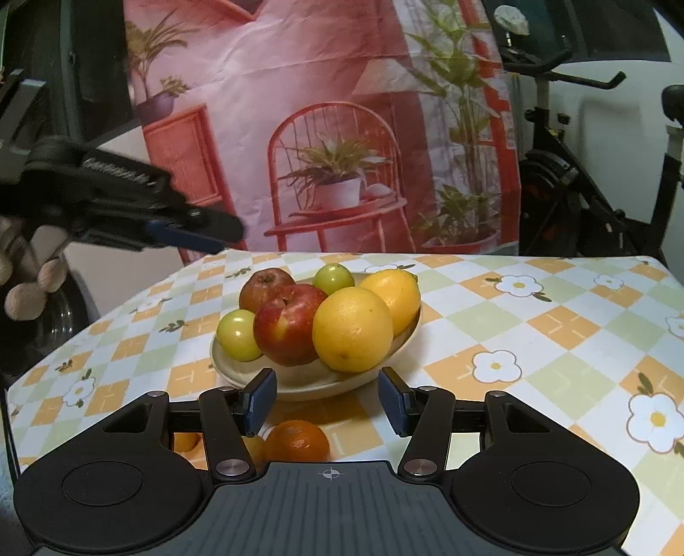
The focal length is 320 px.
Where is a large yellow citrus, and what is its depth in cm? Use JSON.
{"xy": [353, 327], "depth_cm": 19.3}
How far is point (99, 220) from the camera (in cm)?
17.4
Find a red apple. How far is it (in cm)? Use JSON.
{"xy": [287, 325], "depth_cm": 23.1}
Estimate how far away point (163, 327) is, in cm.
40.3
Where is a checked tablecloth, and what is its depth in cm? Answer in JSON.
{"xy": [535, 325], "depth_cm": 24.0}
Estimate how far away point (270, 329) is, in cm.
23.7
